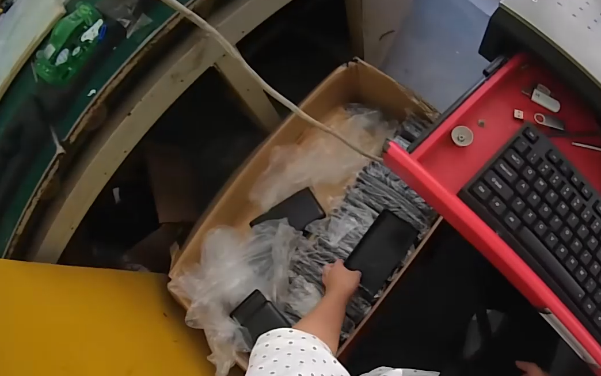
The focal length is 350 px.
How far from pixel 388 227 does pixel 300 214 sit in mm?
203

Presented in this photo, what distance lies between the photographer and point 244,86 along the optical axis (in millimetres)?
744

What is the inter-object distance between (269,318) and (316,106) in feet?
1.579

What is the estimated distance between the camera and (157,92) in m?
0.577

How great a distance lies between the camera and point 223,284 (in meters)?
0.707

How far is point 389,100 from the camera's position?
2.548 feet

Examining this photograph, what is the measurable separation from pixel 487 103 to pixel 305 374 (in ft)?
1.243

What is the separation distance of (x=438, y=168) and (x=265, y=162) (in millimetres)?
447

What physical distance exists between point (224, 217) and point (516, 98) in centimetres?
62.1

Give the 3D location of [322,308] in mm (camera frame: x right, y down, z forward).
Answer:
(28, 163, 459)

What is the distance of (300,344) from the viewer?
0.292 m

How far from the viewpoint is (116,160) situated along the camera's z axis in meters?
0.599

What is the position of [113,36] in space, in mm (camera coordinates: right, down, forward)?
(-308, -254, 476)

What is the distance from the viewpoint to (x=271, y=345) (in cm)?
29.3

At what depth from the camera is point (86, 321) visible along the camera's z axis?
1.953ft

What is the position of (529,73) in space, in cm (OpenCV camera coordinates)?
(29.6, -17.3, 39.2)

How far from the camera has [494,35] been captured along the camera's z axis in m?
0.372
